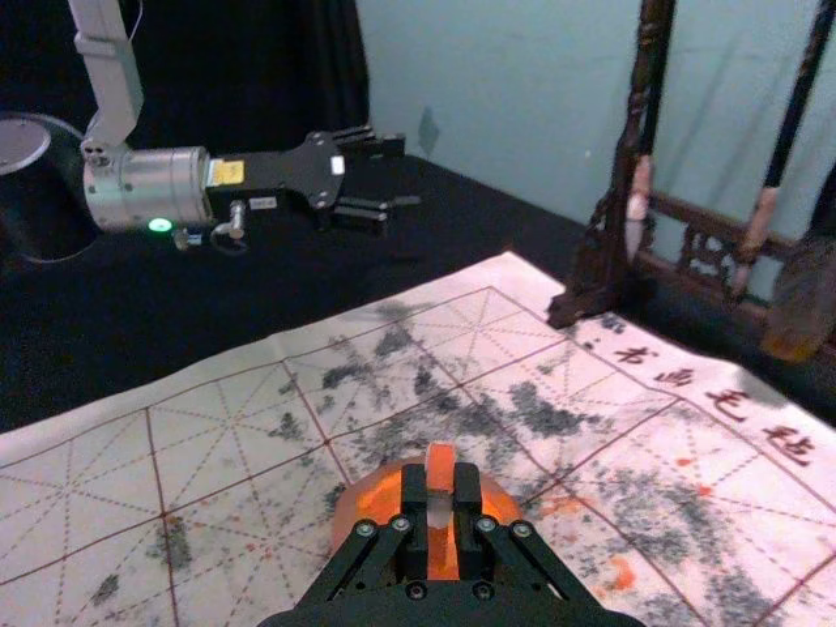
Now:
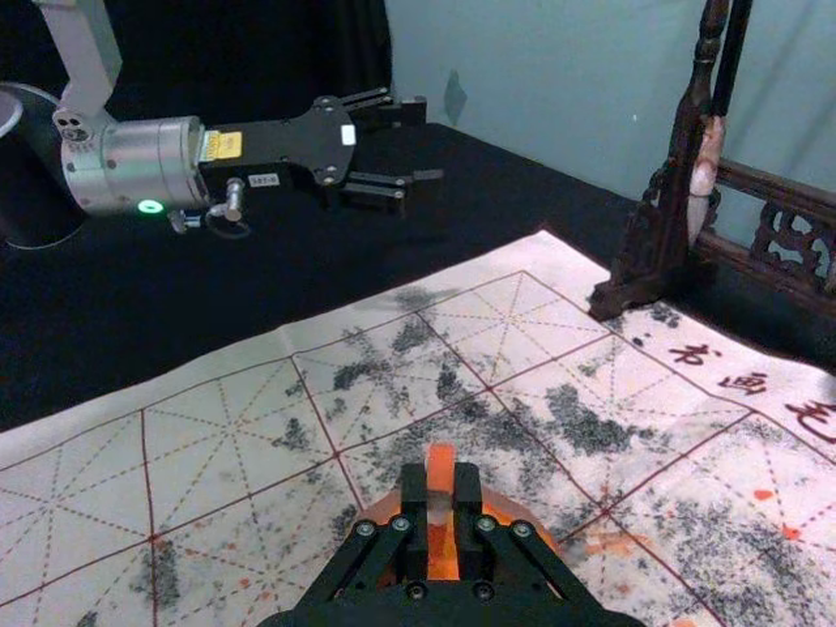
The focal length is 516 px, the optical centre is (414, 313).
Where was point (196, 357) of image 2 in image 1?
[194, 362]
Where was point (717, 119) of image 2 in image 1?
[646, 157]
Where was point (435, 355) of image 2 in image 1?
[413, 359]
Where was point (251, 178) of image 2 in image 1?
[251, 201]
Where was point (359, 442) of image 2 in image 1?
[347, 431]
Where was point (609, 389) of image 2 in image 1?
[563, 385]
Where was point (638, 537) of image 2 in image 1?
[584, 499]
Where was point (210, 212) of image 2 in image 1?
[216, 230]
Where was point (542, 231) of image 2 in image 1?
[507, 252]
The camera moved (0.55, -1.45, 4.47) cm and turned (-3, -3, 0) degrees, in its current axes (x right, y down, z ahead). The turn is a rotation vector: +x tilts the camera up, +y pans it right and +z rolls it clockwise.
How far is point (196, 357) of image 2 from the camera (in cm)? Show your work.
Same point in image 1: (194, 362)
Lens distortion: small
Corrected for the turn = (194, 362) rotated by (3, 3, 0) degrees = (226, 334)
Shift in x = 226 - 196 = 30 px
Pixels from centre = 226 - 414 = -188 px
Depth = (focal length * move right - pixels from centre * move ahead) / shift = (516 * 0.55 - (-188) * 4.47) / 30 = (283.8 - (-840.36)) / 30 = 1124.16 / 30 = 37.5 cm
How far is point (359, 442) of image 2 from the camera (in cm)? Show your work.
Same point in image 1: (347, 431)
Lens distortion: small
Corrected for the turn = (347, 431) rotated by (3, 3, 0) degrees = (375, 402)
Shift in y = 402 - 442 = -40 px
Pixels from centre = 402 - 313 = 89 px
Depth = (focal length * move down - pixels from centre * move ahead) / shift = (516 * (-1.45) - 89 * 4.47) / (-40) = (-748.2 - 397.83) / (-40) = -1146.03 / (-40) = 28.7 cm
